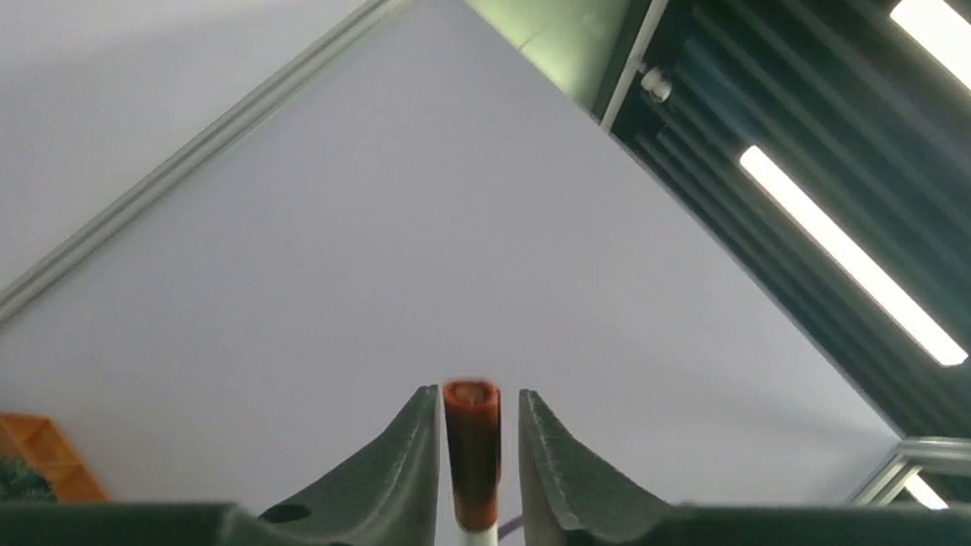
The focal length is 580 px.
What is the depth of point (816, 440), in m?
0.82
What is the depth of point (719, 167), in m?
2.67
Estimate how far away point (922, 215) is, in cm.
201.0
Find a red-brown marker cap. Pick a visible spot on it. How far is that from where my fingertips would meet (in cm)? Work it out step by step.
Where the fingertips would meet: at (482, 400), depth ≈ 14.9 cm
Red-brown marker cap: at (470, 395), depth ≈ 12.5 cm
Forward = object depth - fingertip depth = 12.5 - 14.9 = -2.4 cm
Right of the fingertips ≈ -0.2 cm
Down from the fingertips ≈ -0.4 cm
Total distance = sqrt(forward^2 + right^2 + down^2) = sqrt((-2.4)^2 + (-0.2)^2 + (-0.4)^2) = 2.4 cm
